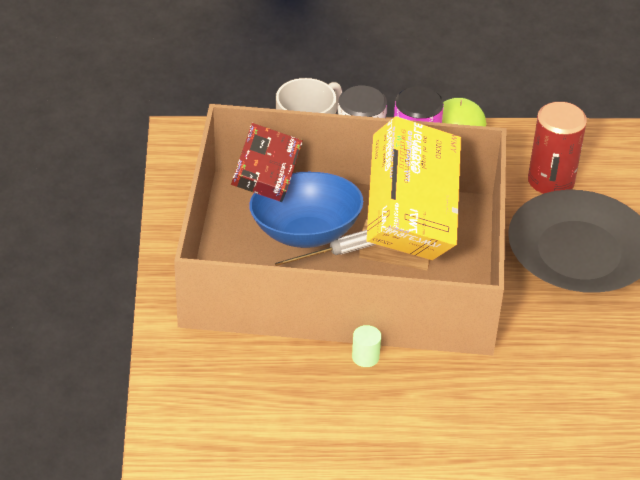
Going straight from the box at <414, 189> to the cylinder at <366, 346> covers 20 cm.
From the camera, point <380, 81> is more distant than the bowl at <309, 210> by 152 cm.
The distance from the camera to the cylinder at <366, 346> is 194 cm.
